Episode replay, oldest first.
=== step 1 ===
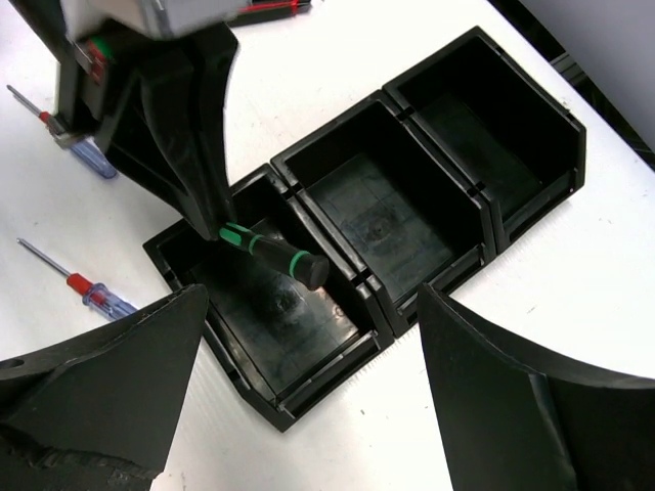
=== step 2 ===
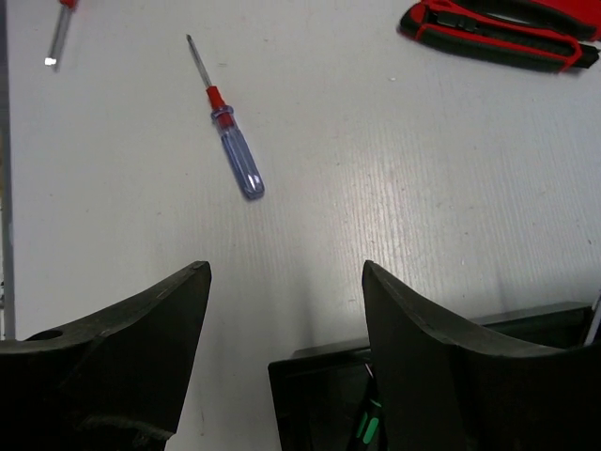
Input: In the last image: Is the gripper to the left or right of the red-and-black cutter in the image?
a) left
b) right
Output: a
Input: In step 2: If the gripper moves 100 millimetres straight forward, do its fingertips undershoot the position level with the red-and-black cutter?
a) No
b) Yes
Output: b
